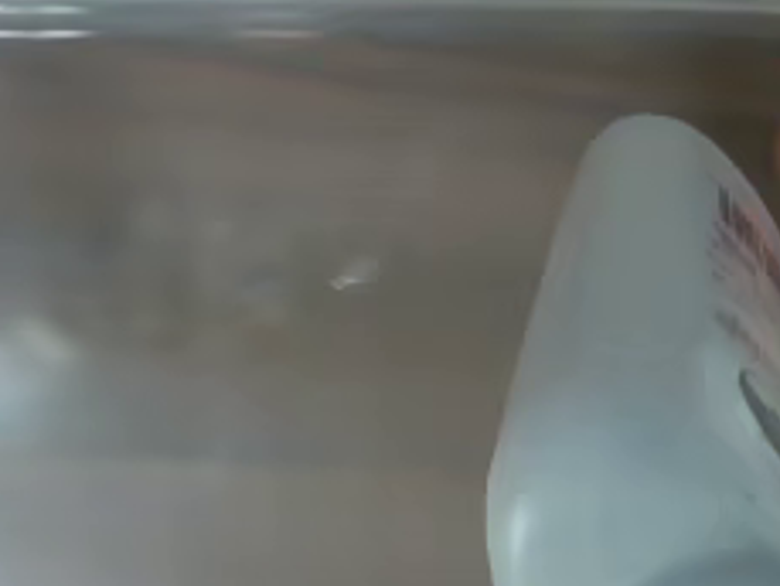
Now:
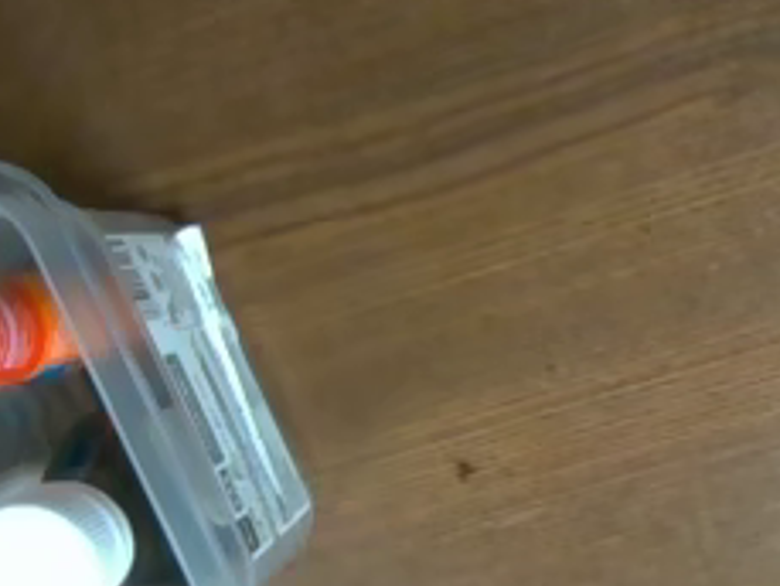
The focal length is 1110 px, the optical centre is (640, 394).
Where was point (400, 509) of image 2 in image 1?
out of view
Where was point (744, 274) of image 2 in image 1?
out of view
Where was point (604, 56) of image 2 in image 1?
out of view
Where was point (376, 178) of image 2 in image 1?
out of view
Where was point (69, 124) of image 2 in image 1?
out of view
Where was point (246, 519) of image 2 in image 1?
out of view
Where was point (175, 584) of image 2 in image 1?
out of view
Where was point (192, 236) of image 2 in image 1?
out of view
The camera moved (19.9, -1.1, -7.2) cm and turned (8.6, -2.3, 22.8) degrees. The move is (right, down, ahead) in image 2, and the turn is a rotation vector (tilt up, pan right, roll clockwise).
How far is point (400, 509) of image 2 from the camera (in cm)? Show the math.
Match in image 1: out of view, so can't triangulate
Estimated depth: about 35.3 cm
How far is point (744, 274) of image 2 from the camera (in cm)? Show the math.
Match in image 1: out of view, so can't triangulate
Estimated depth: about 33.7 cm
